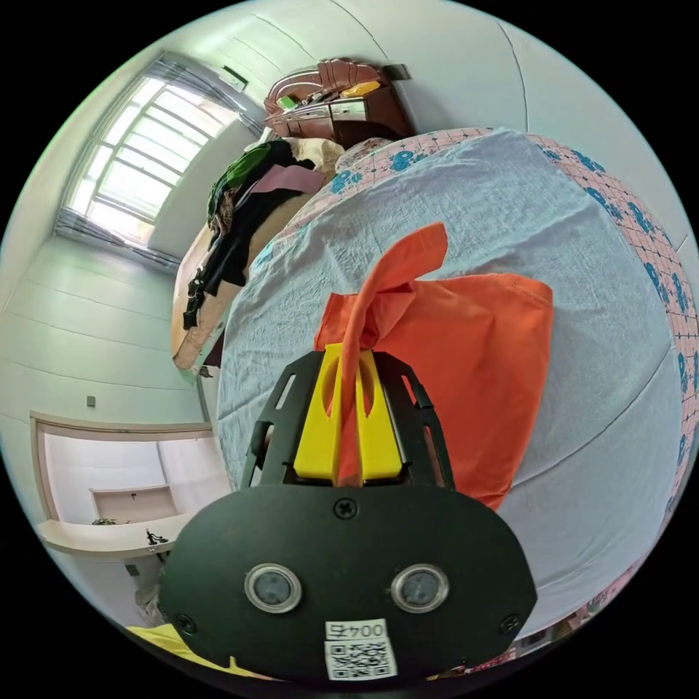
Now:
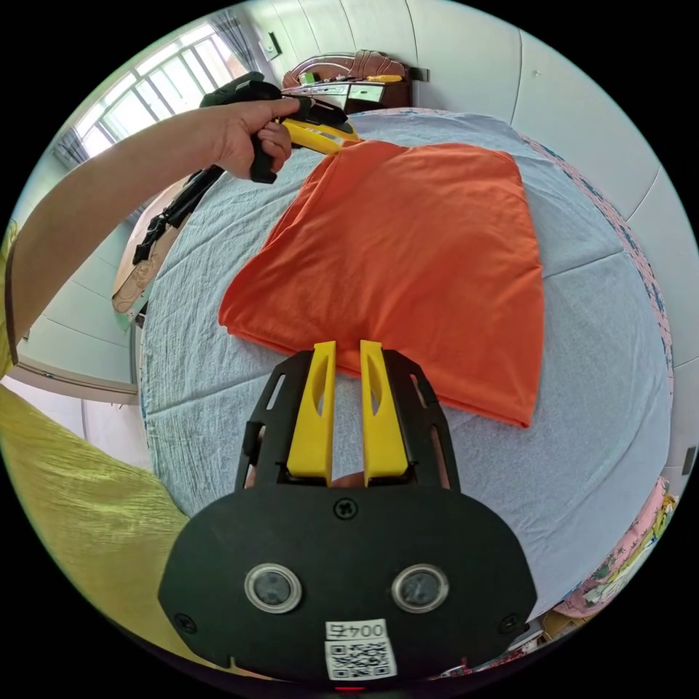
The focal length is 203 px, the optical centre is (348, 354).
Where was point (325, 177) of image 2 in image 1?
hidden
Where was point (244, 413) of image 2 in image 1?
hidden
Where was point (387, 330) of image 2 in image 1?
hidden
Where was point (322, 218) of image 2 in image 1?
hidden
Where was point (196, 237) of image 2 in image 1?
[234, 391]
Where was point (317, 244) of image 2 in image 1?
hidden
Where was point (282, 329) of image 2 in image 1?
hidden
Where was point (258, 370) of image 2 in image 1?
hidden
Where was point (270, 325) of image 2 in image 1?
hidden
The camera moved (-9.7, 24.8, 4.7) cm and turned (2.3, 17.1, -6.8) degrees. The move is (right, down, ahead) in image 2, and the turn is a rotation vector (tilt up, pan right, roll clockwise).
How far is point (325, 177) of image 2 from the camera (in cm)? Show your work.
Same point in image 1: hidden, so can't triangulate
Depth by eye: about 17.8 cm
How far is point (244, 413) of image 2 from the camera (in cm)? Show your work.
Same point in image 1: hidden, so can't triangulate
Depth by eye: about 16.4 cm
